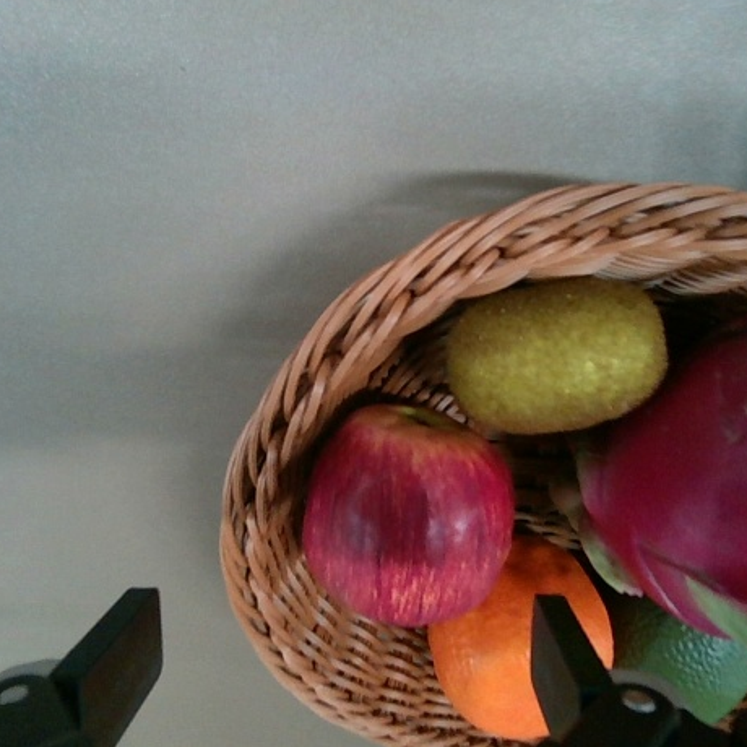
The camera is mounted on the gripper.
Splitting the image with a vertical line between the kiwi and the red apple, is the kiwi in the right or left part?
Right
As the camera sees it, on which side, right or left, is the kiwi free to be touched without a sideways swipe also catching the red apple?
Right
If the orange fruit at (512, 655) were pushed directly toward the centre of the photo, which way would it move in the image, left or right?
Left
In a left-to-right scan of the image, is the orange fruit at (512, 655) met after or before the midpoint?
After
In pixel coordinates with the origin at the top-left and y increasing downward, which has the larger y value: the red apple or the kiwi?
The red apple
Suppose the picture is drawn on a screen starting at its bottom row. Which shows up first, the orange fruit at (512, 655) or the red apple?
The orange fruit
